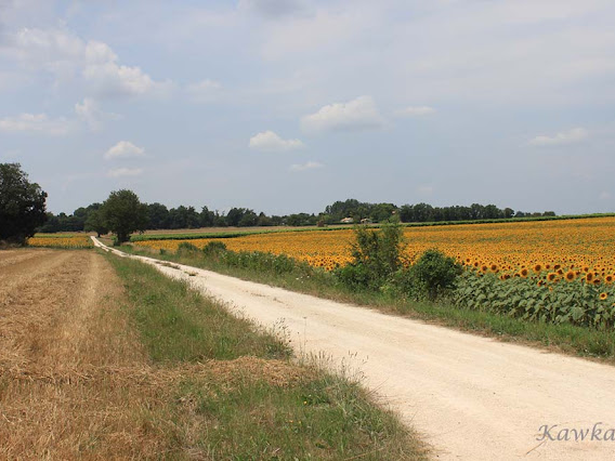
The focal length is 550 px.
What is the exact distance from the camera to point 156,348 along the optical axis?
28.8ft

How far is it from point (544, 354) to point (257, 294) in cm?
1136

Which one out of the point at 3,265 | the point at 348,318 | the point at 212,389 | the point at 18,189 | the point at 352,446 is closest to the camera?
the point at 352,446

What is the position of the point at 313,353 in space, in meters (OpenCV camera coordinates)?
(0.10, 2.06, 9.30)

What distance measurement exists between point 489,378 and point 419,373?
956 millimetres

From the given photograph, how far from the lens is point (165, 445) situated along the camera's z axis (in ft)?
16.4

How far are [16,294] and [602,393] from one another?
1545 centimetres

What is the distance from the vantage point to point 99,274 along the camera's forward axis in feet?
87.0

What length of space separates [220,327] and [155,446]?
5.70 m

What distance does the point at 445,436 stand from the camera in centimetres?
540

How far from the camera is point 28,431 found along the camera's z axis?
16.4ft

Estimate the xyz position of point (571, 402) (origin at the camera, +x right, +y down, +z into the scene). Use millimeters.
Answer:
(2990, 1947, 6218)

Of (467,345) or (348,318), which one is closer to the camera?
(467,345)

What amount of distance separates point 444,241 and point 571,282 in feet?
122

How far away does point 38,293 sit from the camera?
16.8 m

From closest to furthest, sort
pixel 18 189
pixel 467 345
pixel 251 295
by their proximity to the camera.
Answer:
pixel 467 345, pixel 251 295, pixel 18 189

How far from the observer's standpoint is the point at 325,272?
74.1 ft

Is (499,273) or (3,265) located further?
(3,265)

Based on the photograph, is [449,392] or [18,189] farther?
[18,189]

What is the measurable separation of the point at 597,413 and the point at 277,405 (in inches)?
134

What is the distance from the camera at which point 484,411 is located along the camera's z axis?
604 centimetres

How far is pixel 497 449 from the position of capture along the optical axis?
5.01 metres

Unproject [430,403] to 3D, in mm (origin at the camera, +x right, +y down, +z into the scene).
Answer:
(1443, 2029, 6474)
